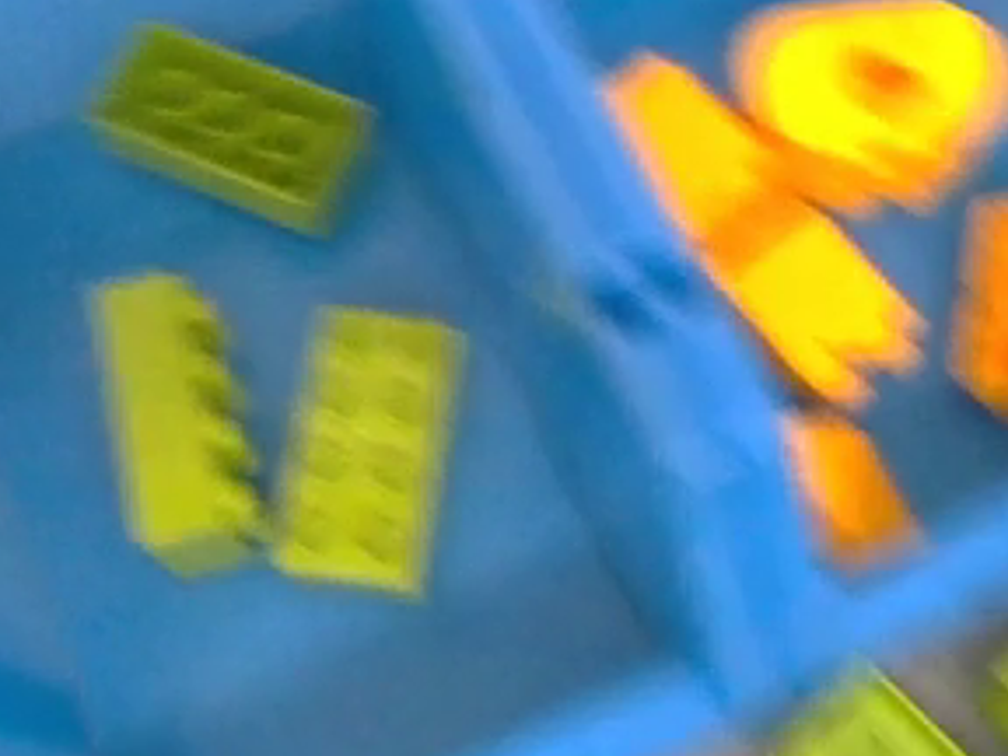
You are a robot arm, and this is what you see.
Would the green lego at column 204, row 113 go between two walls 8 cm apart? yes
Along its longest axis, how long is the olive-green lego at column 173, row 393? It's about 7.0 cm long.
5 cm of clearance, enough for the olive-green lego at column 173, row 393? yes
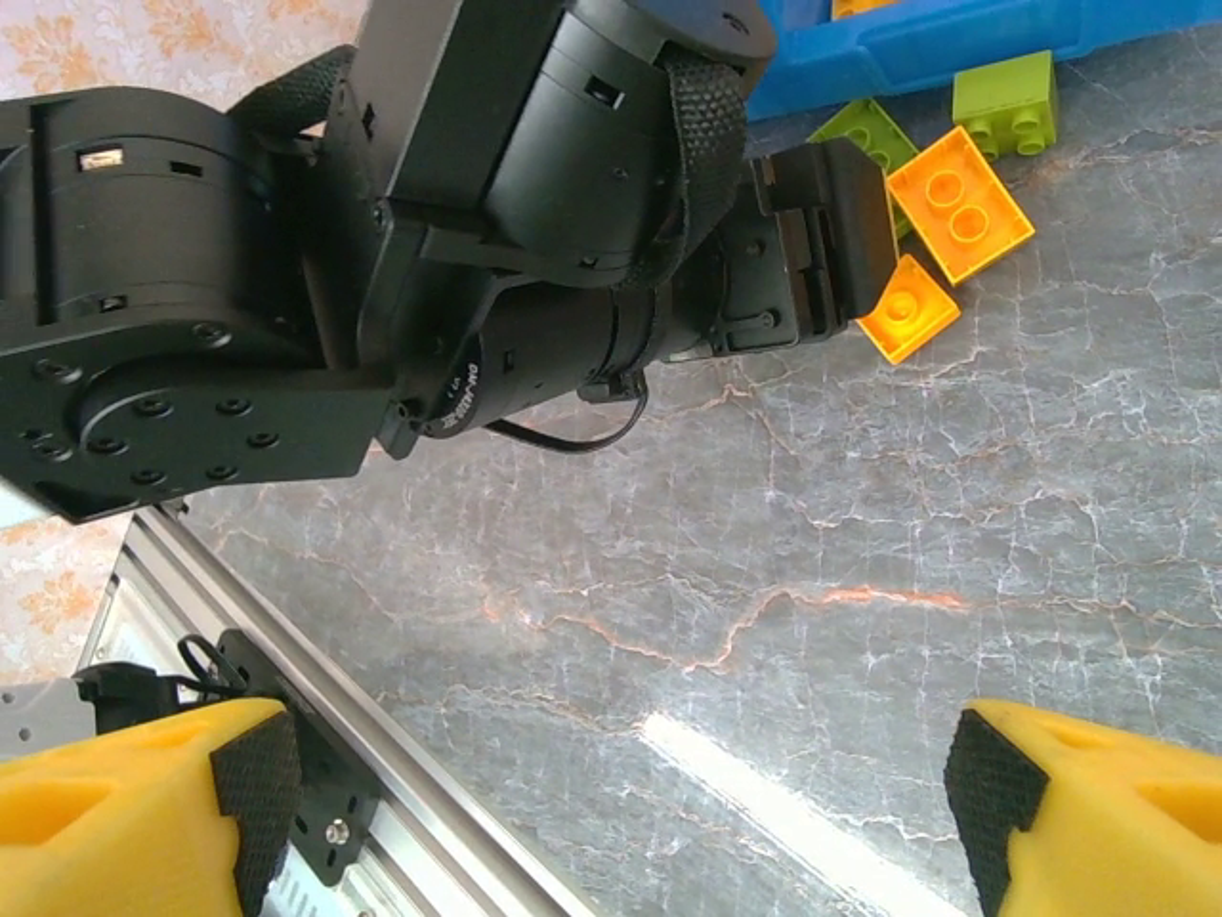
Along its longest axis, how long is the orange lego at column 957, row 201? It's about 4.8 cm long.
